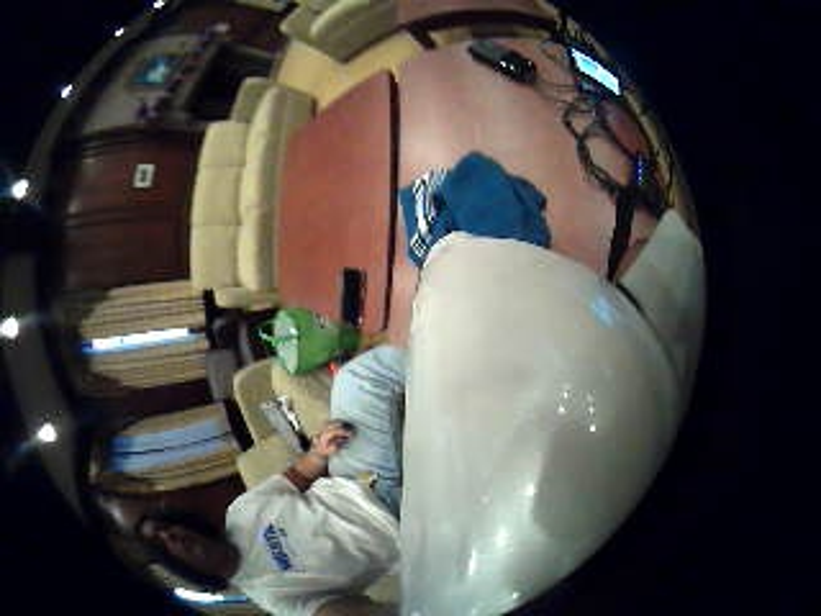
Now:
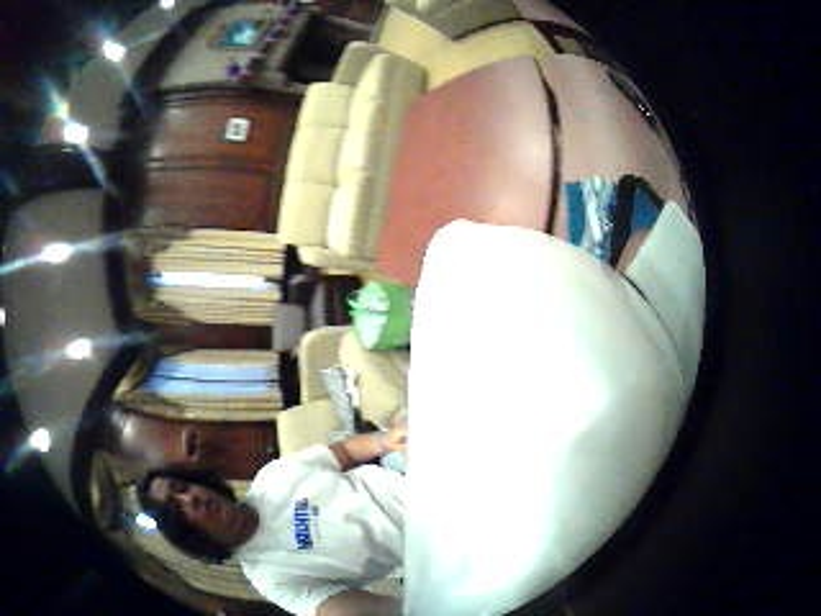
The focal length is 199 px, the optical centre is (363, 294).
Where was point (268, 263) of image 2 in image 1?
[189, 312]
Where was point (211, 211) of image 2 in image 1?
[125, 267]
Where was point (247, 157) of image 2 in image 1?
[154, 205]
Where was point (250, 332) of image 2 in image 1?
[188, 389]
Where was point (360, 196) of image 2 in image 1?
[260, 232]
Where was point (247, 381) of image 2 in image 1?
[201, 440]
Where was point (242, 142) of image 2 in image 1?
[148, 189]
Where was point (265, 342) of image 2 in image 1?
[206, 396]
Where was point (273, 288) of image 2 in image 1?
[199, 338]
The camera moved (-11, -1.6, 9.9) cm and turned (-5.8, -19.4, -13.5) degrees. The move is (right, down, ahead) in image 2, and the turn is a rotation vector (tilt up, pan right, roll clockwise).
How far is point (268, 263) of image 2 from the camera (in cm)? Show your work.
Same point in image 1: (189, 312)
Lens distortion: too large to triangulate
Depth by eye ~ 296.0 cm
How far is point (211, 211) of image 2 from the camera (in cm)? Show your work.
Same point in image 1: (125, 267)
Lens distortion: too large to triangulate
Depth by eye ~ 245.3 cm
